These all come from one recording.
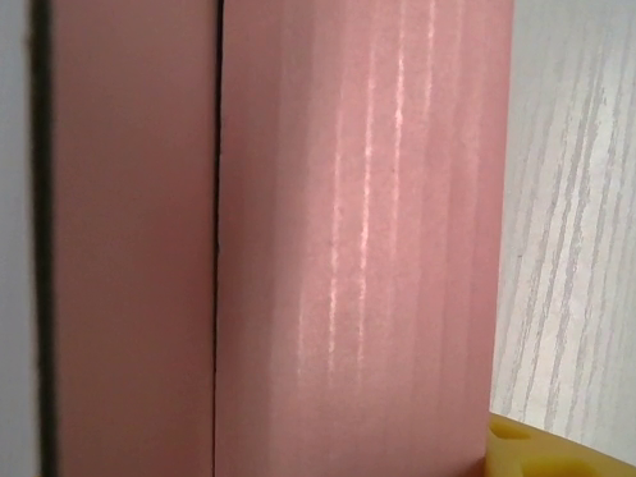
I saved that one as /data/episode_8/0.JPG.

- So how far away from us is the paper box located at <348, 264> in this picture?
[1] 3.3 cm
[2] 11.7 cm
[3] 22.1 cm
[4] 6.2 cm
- 4
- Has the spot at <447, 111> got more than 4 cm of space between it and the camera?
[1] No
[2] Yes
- 2
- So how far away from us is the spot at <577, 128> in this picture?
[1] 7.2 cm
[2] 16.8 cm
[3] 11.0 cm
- 2
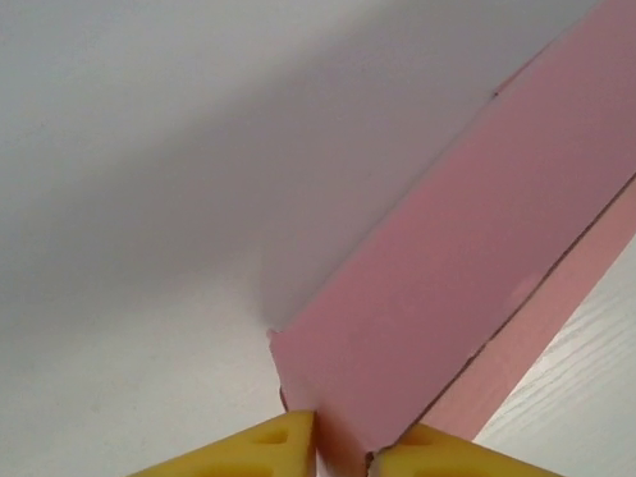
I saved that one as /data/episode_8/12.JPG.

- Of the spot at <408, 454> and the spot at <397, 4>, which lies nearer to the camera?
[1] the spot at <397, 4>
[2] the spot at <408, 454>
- 2
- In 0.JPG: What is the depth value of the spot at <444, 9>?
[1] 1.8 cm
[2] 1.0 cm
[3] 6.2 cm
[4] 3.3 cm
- 3
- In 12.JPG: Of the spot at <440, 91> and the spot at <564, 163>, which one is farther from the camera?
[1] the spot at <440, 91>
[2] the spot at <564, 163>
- 1
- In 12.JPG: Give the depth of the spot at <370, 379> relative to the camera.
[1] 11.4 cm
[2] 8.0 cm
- 2
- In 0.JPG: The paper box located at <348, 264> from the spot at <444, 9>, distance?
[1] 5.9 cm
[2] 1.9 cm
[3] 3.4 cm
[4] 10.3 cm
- 3
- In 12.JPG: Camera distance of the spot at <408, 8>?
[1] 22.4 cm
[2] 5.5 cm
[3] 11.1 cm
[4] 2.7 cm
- 1
